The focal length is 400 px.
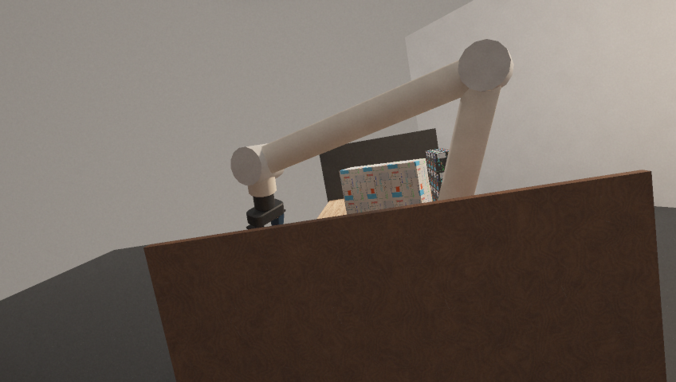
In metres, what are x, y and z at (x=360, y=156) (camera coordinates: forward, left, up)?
(2.521, -0.145, 0.221)

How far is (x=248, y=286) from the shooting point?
0.618 m

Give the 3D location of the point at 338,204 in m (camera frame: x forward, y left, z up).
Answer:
(2.363, -0.002, -0.083)

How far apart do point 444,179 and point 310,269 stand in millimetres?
337

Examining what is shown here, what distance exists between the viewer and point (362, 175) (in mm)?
958

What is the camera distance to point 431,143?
2465 millimetres

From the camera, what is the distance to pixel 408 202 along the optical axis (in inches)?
35.56

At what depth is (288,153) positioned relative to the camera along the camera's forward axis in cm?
84.6

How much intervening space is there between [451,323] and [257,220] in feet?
1.664

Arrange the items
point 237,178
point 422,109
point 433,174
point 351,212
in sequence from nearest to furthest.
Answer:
point 422,109
point 237,178
point 351,212
point 433,174

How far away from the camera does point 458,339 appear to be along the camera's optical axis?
59.6 cm

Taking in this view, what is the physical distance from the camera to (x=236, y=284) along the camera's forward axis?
0.619 meters

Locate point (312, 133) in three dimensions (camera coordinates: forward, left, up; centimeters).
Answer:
(82.1, 5.2, 12.0)

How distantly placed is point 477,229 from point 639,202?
219mm

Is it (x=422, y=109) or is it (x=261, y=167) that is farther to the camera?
(x=261, y=167)

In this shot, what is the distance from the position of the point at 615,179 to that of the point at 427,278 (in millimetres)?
291

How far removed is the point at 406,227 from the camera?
1.900ft

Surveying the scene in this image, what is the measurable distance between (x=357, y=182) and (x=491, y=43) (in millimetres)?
434

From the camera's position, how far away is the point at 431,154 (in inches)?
48.69

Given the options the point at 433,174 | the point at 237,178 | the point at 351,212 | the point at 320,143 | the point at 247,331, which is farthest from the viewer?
the point at 433,174

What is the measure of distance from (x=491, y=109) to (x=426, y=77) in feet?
0.429

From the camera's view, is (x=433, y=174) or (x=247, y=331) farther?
(x=433, y=174)

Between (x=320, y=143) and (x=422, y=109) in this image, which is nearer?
(x=422, y=109)
